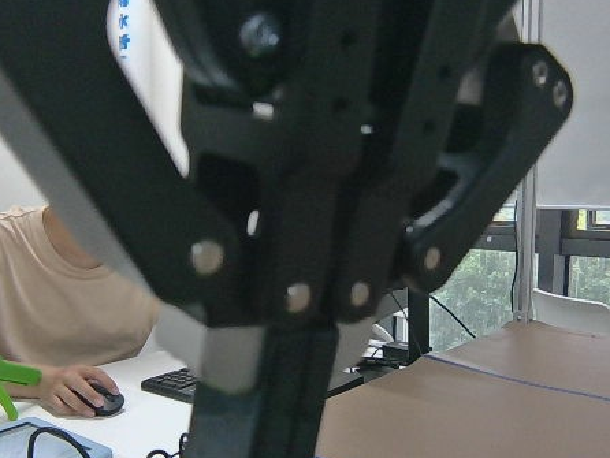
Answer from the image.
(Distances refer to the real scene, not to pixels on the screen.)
Q: Distance between point (186, 352) and point (290, 49) please
Round it. Reply in plain English.
A: About 6 centimeters.
Q: How far does the camera sit from point (64, 179)? Round it. Reply in plain English.
A: Approximately 8 centimeters.
Q: How far off is point (237, 133) from whoever took this picture? Round it. Reply in plain English.
A: Maybe 11 centimeters.
Q: Give the depth of point (523, 324) relative to the camera. Round it. Reply in plain English.
A: Around 128 centimeters.
Q: Check which of point (290, 49) and point (361, 230) is farther from the camera. Reply in plain English.
A: Point (361, 230), it's more distant.
Q: How much distance separates the camera from point (138, 311)? Round it. Reply in plain English.
A: I'd say 143 centimeters.
Q: is point (186, 352) further away than 20 centimeters from cam
True or false?
A: false
Q: what's the real distance point (64, 179) to point (237, 133)
Round it. Reply in plain English.
A: Just about 3 centimeters.
